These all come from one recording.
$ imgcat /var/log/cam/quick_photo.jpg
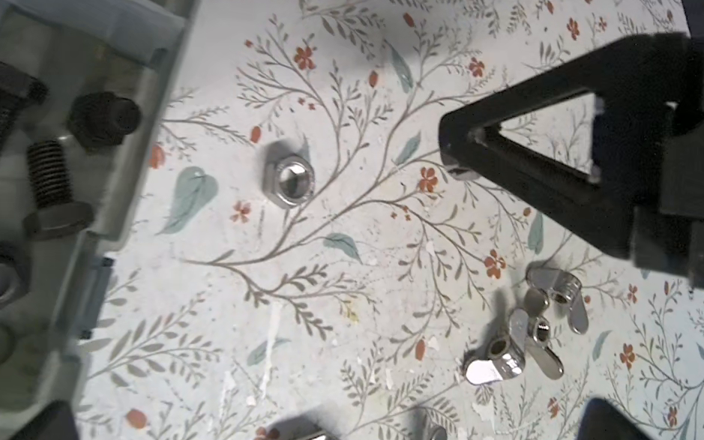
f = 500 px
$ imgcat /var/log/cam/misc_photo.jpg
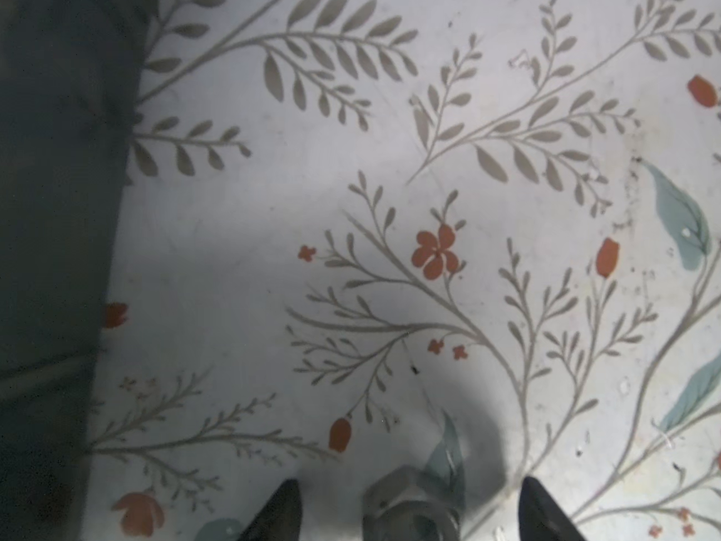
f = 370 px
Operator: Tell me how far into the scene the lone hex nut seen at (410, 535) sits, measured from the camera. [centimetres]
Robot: 9.5
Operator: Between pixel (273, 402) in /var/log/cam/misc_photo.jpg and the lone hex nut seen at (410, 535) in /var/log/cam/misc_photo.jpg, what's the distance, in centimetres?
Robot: 4.8
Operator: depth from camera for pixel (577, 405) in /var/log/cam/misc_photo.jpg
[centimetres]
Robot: 9.6
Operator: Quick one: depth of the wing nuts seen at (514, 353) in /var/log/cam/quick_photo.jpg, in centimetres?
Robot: 33.3
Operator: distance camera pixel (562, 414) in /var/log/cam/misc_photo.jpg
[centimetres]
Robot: 9.7
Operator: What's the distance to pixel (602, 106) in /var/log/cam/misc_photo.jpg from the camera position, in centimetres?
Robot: 9.4
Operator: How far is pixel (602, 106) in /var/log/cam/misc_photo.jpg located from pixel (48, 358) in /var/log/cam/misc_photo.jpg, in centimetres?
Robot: 13.7
